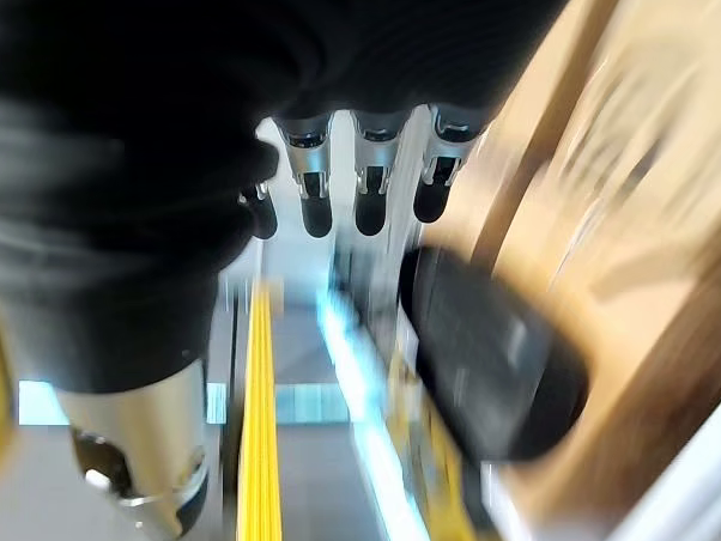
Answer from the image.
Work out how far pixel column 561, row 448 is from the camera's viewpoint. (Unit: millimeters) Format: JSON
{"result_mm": 272}
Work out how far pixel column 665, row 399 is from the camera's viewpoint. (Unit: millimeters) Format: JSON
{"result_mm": 254}
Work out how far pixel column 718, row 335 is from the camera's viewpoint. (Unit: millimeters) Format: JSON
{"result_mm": 239}
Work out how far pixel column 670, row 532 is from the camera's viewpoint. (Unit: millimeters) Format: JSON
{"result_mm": 251}
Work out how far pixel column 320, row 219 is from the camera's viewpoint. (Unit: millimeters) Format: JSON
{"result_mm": 164}
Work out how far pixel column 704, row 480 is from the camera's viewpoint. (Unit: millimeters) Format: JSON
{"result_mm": 237}
